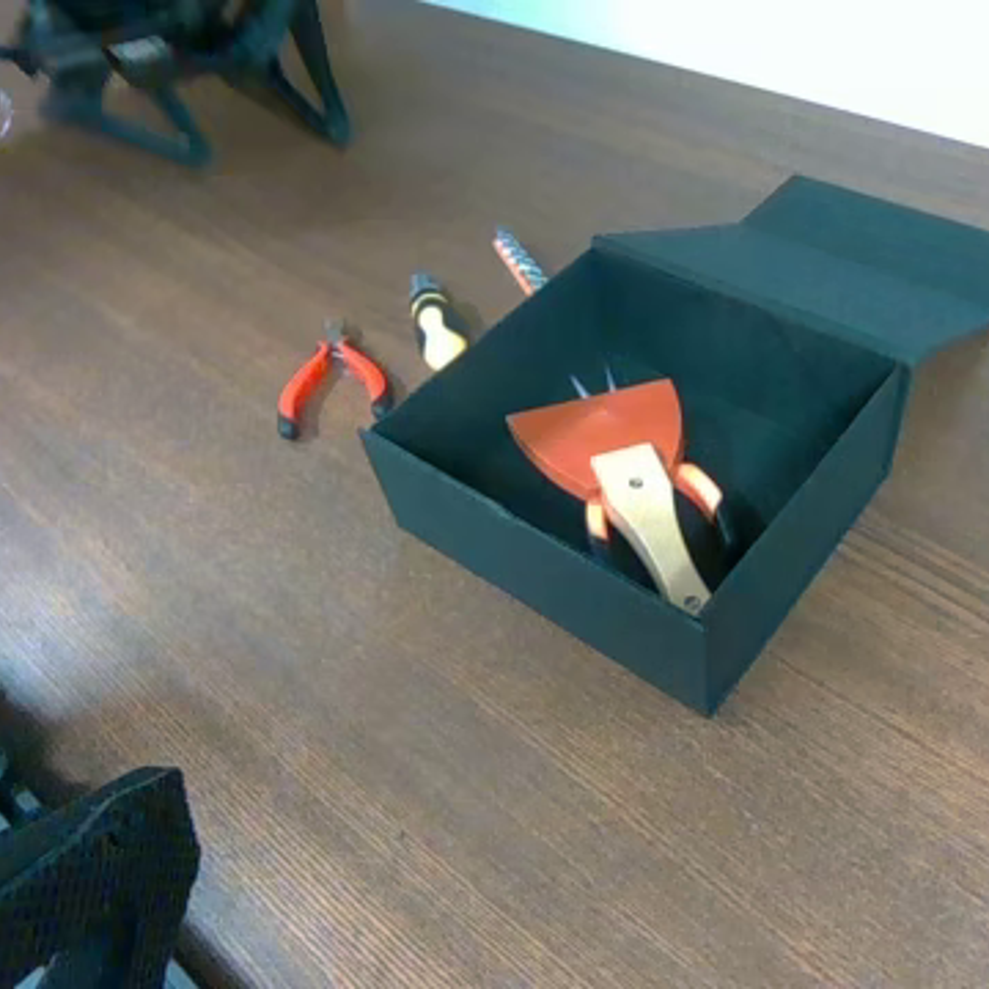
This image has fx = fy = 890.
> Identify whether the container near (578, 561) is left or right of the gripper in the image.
Left.
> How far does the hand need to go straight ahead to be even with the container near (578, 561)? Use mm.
262 mm.
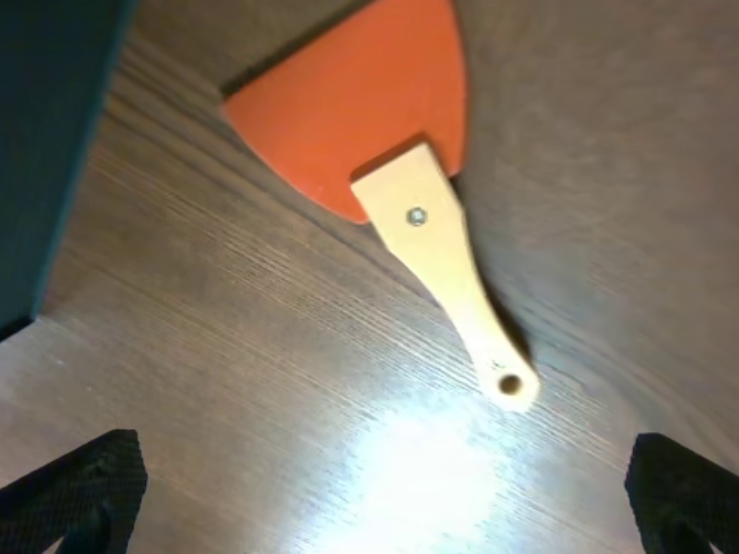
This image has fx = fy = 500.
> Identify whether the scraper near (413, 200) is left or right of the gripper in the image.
Right.
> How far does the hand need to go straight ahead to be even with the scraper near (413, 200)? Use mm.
121 mm.
